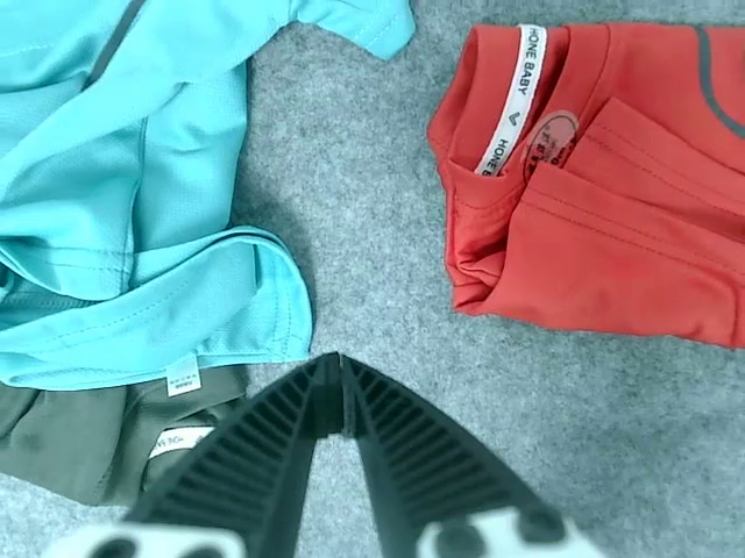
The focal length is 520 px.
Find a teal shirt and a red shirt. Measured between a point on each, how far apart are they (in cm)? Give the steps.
Teal shirt: at (116, 174), depth ≈ 21.9 cm
Red shirt: at (630, 233), depth ≈ 23.9 cm
Gap across the image ≈ 22.4 cm
Depth gap = 23.9 - 21.9 = 2.0 cm
Straight-line distance = sqrt(gap across the image^2 + depth gap^2) = sqrt(22.4^2 + 2.0^2) = 22.5 cm
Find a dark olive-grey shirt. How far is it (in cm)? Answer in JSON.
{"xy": [71, 436], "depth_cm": 23.4}
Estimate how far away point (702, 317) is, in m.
0.242
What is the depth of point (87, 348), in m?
0.203
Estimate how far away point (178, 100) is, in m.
0.219
